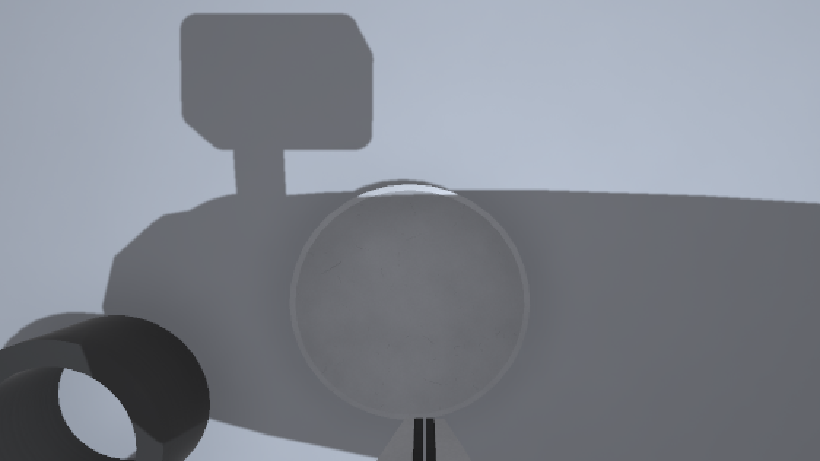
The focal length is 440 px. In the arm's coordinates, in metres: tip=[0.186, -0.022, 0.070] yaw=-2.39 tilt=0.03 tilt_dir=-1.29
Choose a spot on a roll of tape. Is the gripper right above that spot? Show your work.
Roll of tape: at (38, 444)
Going straight down, the gripper lands at: (421, 322)
Offset right in the image ≈ -0.211 m
Offset up in the image ≈ -0.064 m
Image right, in the arm's axes = (cos(yaw), sin(yaw)) = (cos(-2.39), sin(-2.39)) = (-0.731, -0.683)
Image up, in the arm's axes = (-sin(yaw), cos(yaw)) = (0.683, -0.731)
Move = offset right · image right + offset up · image up = -0.211 · (-0.731, -0.683) + (-0.064) · (0.683, -0.731) = (0.111, 0.191) m
New position = tip + move = (0.186, -0.022) + (0.111, 0.191) = (0.297, 0.169) m
Length of the move = √(0.111² + 0.191²) = 0.221 m
Lined up (within 0.02 m)? 0.221 ≥ 0.02, so no
